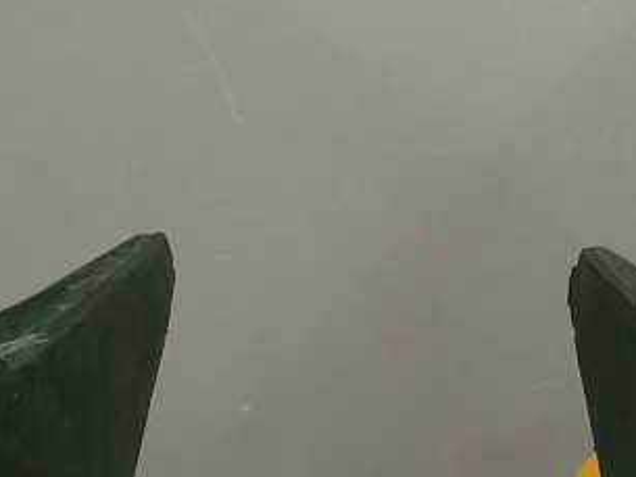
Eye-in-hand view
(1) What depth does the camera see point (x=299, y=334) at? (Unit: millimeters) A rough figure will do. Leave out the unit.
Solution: 501
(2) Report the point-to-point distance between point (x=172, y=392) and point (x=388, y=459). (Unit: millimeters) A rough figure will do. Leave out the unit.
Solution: 152
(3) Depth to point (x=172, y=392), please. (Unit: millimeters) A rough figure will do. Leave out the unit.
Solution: 497
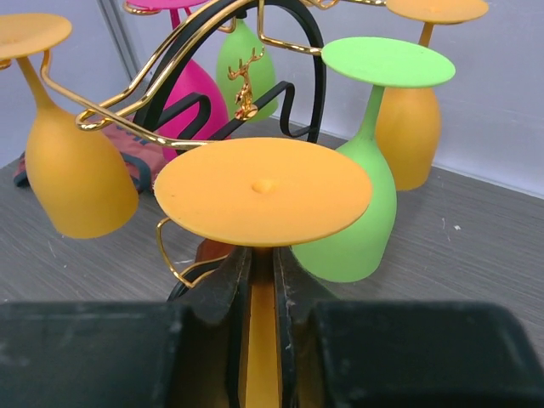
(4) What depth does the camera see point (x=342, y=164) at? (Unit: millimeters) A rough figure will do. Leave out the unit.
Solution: 128
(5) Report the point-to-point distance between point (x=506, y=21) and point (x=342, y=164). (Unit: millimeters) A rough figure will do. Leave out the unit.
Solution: 394
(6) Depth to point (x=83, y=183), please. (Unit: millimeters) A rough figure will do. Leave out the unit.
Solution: 262
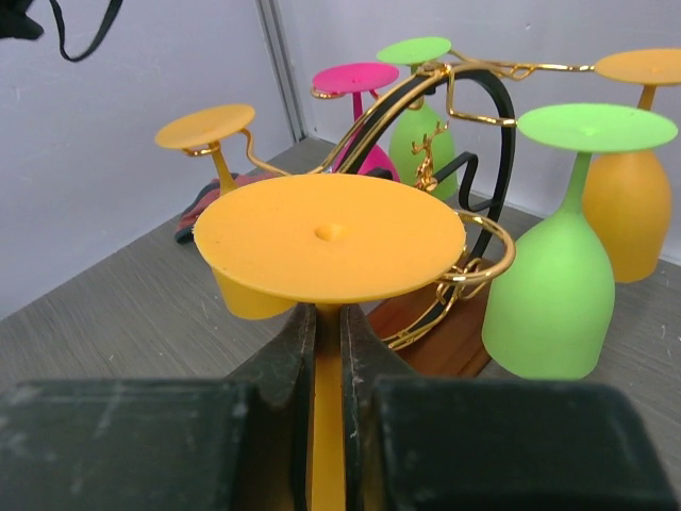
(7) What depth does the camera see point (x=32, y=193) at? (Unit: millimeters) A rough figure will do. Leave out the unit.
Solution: 639
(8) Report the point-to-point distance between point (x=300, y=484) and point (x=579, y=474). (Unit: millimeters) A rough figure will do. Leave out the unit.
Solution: 55
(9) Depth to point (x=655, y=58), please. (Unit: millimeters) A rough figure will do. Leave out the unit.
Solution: 294
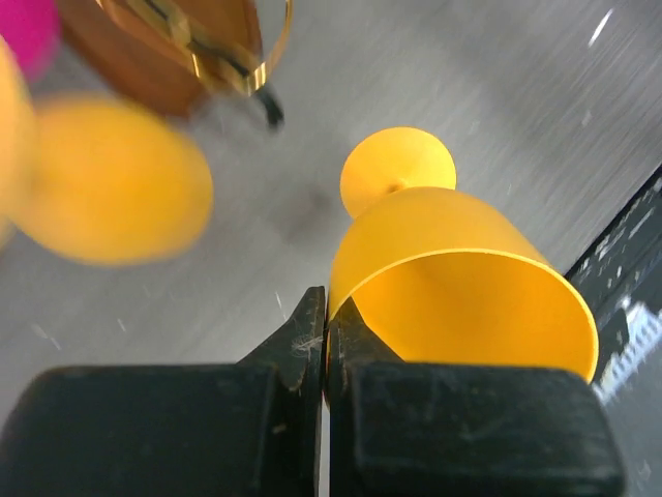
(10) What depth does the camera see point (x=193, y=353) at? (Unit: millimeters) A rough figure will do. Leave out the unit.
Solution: 362
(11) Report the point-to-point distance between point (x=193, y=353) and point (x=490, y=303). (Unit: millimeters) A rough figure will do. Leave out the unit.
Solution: 285
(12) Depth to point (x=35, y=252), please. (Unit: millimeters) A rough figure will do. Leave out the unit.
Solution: 336
